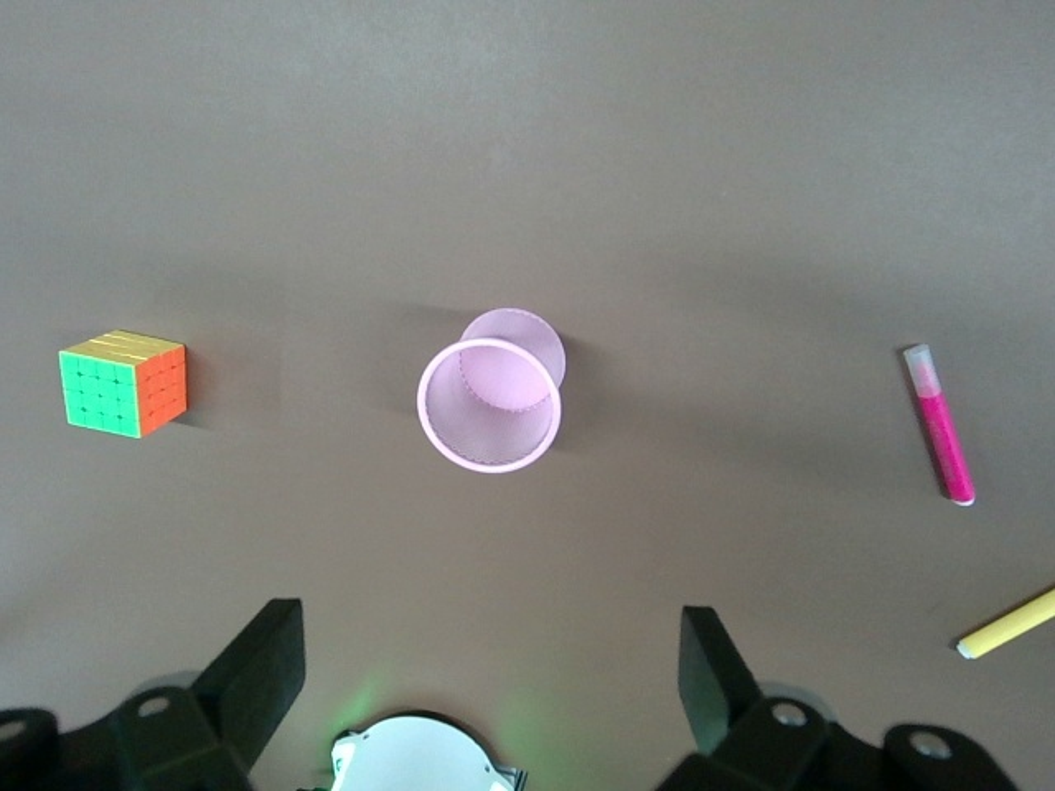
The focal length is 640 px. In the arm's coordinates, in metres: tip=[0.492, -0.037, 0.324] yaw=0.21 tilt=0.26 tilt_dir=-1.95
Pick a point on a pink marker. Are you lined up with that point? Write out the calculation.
Pink marker: at (920, 366)
Where the gripper would land: (580, 355)
Gap right in the image: about 0.236 m
Gap up in the image: about -0.004 m
Image right, in the arm's axes = (cos(yaw), sin(yaw)) = (cos(0.21), sin(0.21)) = (0.978, 0.208)
Image up, in the arm's axes = (-sin(yaw), cos(yaw)) = (-0.208, 0.978)
Move = gap right * image right + gap up * image up = 0.236 * (0.978, 0.208) + (-0.004) * (-0.208, 0.978) = (0.232, 0.045) m
Goal = tip + move = (0.492, -0.037) + (0.232, 0.045) = (0.724, 0.008) m
Distance to move = sqrt(0.232^2 + 0.045^2) = 0.236 m
Lined up (within 0.02 m)? 0.236 >= 0.02, so no
